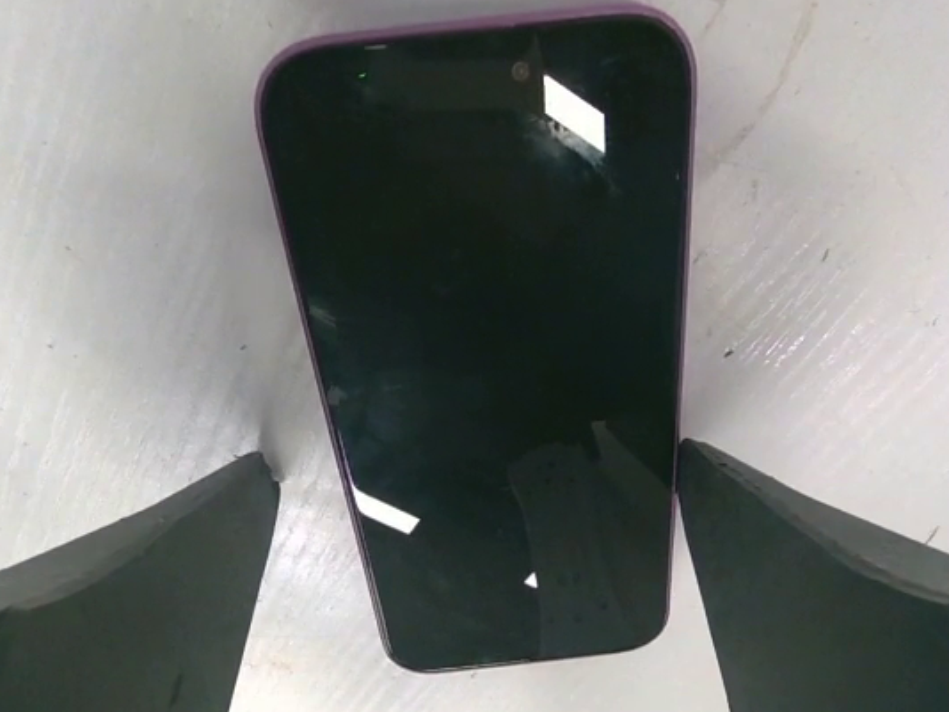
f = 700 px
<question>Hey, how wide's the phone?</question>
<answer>2.8 in.</answer>
